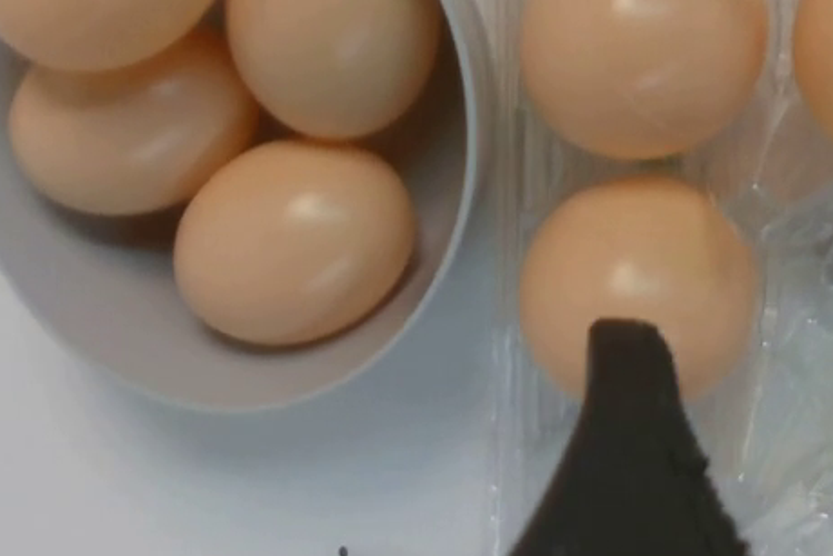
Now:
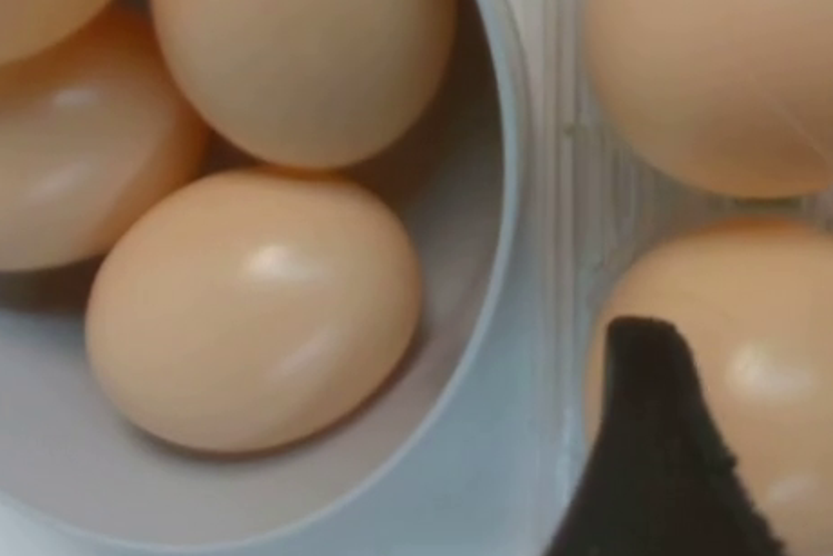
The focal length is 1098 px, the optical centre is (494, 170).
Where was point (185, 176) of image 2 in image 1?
[245, 144]
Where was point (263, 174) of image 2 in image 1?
[301, 144]
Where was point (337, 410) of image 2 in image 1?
[353, 314]
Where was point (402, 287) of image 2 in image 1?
[401, 228]
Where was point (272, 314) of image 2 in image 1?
[308, 244]
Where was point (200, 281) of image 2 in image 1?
[257, 220]
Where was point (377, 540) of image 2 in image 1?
[382, 428]
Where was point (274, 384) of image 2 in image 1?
[308, 294]
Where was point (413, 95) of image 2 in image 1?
[410, 90]
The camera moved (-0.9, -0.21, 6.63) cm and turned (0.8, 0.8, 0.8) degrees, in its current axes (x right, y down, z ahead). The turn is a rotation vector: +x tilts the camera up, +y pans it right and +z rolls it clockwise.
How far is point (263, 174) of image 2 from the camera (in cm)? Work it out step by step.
In image 1: (301, 144)
Lens distortion: small
Without the rotation = (301, 144) rotated by (-0.8, -0.8, -0.8) degrees = (285, 162)
Parallax in x = 285 − 263 = 22 px
Pixels from centre = 285 − 494 = -209 px
Depth = (focal length × move right − pixels from centre × move ahead) / parallax = (1098 × (-0.9) − (-209) × 6.63) / 22 = (-988.2 − (-1385.67)) / 22 = 397.47 / 22 = 18.1 cm
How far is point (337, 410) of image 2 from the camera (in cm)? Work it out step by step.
In image 1: (353, 314)
Lens distortion: small
Without the rotation = (353, 314) rotated by (-0.8, -0.8, -0.8) degrees = (339, 332)
Parallax in y = 332 − 410 = -78 px
Pixels from centre = 332 − 170 = 162 px
Depth = (focal length × move down − pixels from centre × move ahead) / parallax = (1098 × (-0.21) − 162 × 6.63) / (-78) = (-230.58 − 1074.06) / (-78) = -1304.64 / (-78) = 16.7 cm
